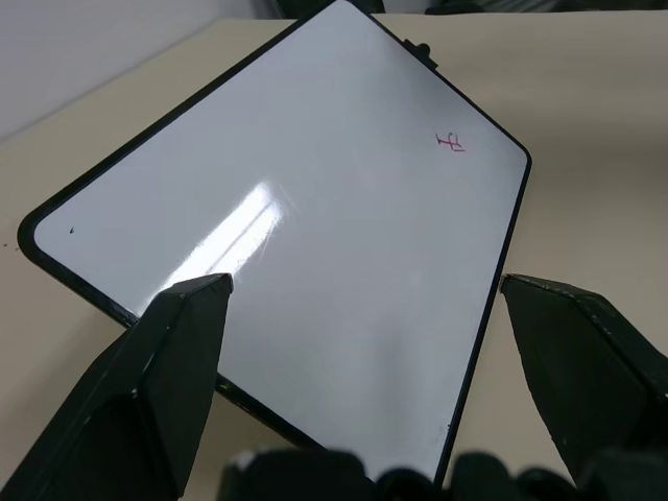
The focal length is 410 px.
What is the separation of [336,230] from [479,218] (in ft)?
0.347

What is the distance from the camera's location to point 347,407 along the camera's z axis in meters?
0.172

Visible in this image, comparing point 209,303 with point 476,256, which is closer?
point 209,303

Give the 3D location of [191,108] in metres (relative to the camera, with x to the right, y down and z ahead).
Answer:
(-0.069, -0.070, 0.198)

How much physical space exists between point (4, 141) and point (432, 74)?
21.08 inches

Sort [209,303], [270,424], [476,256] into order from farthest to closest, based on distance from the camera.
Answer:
[476,256], [270,424], [209,303]

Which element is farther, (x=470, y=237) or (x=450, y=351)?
(x=470, y=237)

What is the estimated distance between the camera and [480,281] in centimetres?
23.8

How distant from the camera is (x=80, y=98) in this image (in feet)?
1.919

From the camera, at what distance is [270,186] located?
202mm

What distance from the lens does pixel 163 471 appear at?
0.217 ft

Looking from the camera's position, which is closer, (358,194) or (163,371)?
(163,371)

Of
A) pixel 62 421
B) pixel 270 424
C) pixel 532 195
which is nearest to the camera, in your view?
pixel 62 421

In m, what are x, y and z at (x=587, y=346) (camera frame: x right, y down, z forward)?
(0.044, 0.016, 0.071)

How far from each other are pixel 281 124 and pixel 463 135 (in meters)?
0.143

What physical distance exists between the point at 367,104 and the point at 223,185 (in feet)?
0.393

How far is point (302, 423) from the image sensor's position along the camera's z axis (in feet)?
0.527

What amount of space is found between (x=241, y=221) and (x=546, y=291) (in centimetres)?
13.4

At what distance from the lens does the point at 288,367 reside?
6.61 inches

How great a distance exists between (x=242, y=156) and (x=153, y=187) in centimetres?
4.7

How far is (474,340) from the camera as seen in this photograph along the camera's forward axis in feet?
0.708

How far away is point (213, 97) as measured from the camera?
20.7cm

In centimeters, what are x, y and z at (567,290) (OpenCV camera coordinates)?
(4.7, 0.8, 8.2)
